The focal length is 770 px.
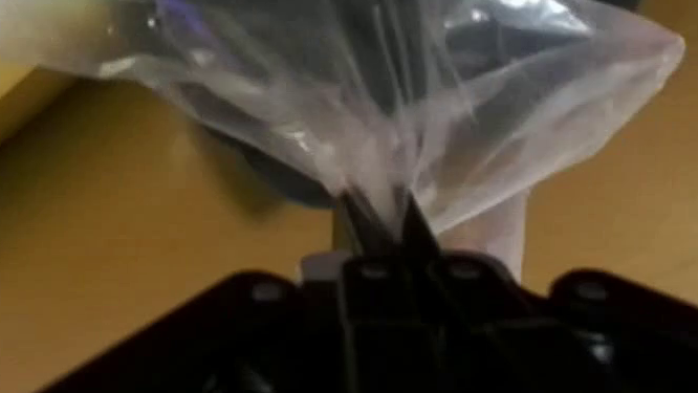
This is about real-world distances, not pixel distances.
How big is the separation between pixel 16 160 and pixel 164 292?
0.235 m

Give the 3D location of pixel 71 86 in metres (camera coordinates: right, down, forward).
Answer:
(-0.247, -0.098, 0.658)

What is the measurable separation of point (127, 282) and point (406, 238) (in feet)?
1.470

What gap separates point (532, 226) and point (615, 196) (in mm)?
46

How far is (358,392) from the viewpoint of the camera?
93mm

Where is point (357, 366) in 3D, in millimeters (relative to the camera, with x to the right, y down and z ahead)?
(1, 21, 98)

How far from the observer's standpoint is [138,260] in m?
0.556

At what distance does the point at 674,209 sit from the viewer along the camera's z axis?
0.427 m

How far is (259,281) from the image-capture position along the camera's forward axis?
11.9 cm

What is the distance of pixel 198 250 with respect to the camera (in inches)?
21.13

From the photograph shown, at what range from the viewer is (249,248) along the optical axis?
0.522m

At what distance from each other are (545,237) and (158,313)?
0.860 feet

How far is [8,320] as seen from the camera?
1.958 ft

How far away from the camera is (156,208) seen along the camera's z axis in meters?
0.566

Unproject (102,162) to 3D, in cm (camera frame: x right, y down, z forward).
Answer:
(-20.3, -2.7, 61.1)

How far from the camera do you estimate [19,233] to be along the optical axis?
629 millimetres
